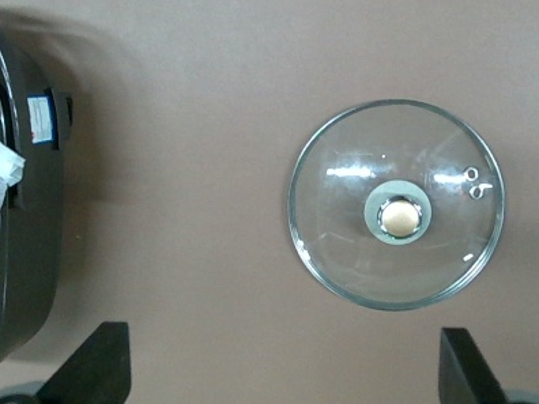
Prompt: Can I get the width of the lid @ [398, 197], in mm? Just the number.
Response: 238

